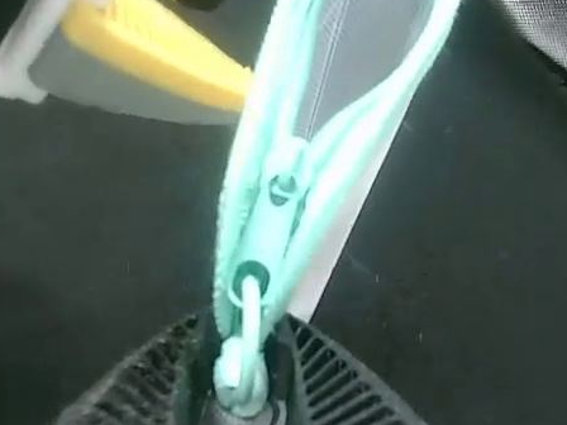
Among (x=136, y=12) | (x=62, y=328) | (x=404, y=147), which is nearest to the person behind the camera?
(x=136, y=12)

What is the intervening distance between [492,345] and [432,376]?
0.160ft

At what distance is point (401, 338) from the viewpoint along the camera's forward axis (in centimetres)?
32.8

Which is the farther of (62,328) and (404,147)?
(404,147)

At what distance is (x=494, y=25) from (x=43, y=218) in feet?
1.348

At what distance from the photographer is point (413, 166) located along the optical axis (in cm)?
39.8

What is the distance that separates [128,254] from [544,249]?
0.277 meters

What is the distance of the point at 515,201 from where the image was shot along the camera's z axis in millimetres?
411

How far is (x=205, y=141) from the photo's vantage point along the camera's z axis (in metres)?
0.355

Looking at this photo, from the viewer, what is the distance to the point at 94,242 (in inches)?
11.92

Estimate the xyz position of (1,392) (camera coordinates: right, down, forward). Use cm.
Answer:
(-12.5, 8.0, 25.4)

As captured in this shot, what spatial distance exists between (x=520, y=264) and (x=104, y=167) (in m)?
0.271

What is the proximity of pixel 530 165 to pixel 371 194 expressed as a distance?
0.472 ft

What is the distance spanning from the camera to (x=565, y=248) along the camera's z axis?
40.2 cm

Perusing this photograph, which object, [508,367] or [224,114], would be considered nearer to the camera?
[224,114]

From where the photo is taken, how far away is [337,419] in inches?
3.73

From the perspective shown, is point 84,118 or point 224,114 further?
point 84,118

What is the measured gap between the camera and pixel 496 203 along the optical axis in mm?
404

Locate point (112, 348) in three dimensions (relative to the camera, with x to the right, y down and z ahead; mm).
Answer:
(-84, 66, 278)

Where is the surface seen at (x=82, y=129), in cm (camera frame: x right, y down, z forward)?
(-11.6, -4.8, 33.4)

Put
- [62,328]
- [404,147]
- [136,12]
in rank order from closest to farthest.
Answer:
[136,12], [62,328], [404,147]

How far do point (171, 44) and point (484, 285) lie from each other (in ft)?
0.988

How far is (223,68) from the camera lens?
0.124 metres
